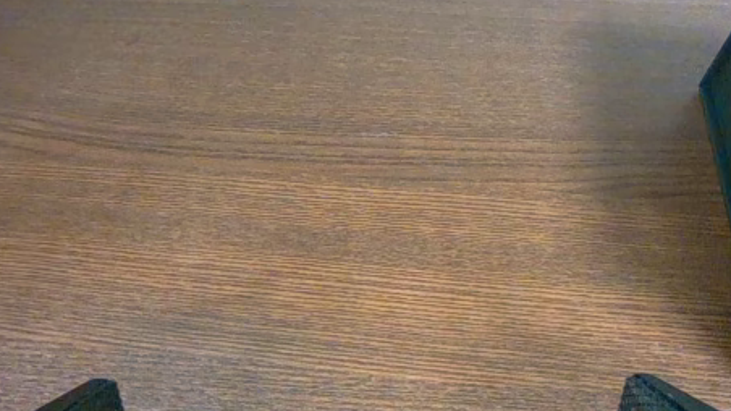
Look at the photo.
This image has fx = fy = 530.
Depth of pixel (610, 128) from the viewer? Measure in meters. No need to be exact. 0.29 m
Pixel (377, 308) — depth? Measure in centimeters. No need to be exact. 23 cm
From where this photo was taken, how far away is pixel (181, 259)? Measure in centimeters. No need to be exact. 24 cm
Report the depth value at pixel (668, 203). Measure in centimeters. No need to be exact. 26 cm
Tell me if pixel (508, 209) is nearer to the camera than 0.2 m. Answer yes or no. No
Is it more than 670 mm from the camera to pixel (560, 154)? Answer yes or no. No
